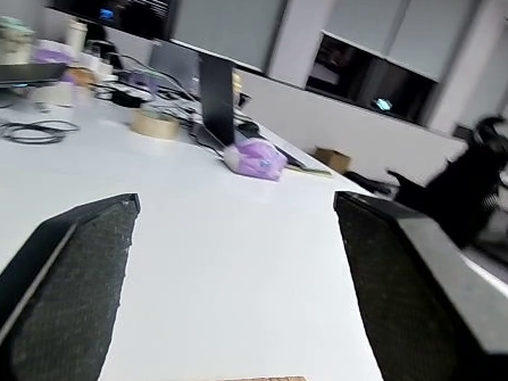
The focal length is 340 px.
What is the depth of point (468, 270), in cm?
6.0
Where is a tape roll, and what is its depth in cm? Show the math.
Location: (150, 123)
Endpoints: (134, 118), (178, 131)
Apparent size = √((178 − 134)² + (131 − 118)²) = 46 px
Real size ≈ 10.8 cm
Distance = focal length × real size ÷ apparent size = 340 × 10.8 ÷ 46 = 79.8 cm
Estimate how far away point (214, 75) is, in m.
0.964
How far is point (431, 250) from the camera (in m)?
0.064
